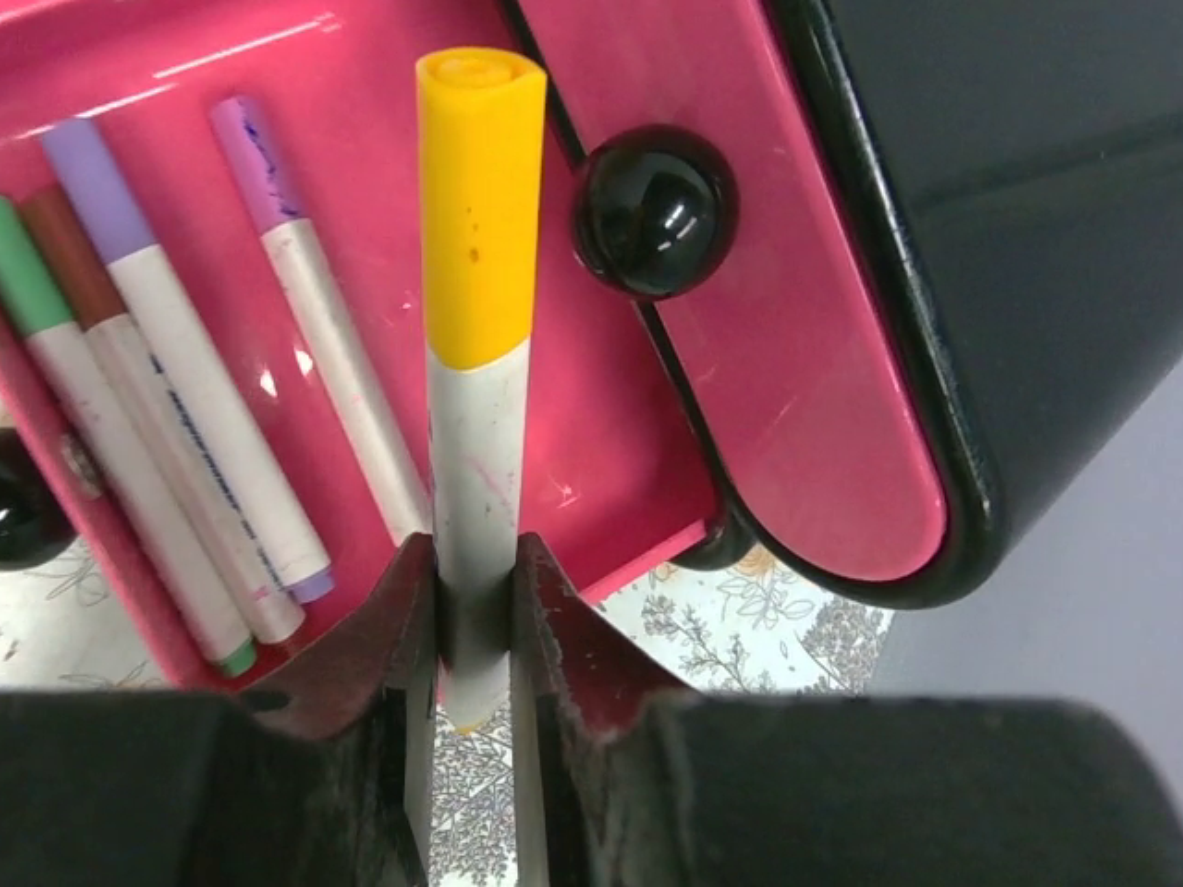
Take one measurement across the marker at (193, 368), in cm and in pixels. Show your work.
Actual size ≈ 12.3 cm
Opposite edges: (61, 125), (318, 597)
Apparent size = √((318 − 61)² + (597 − 125)²) = 537 px
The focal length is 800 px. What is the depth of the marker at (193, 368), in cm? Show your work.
Distance from the camera = focal length × actual size ÷ apparent size = 800 × 12.3 ÷ 537 = 18.3 cm
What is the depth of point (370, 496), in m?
0.21
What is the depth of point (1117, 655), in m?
0.39
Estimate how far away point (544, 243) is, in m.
0.22
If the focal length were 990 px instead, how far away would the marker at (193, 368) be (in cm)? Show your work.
Distance from the camera = focal length × actual size ÷ apparent size = 990 × 12.3 ÷ 537 = 22.7 cm
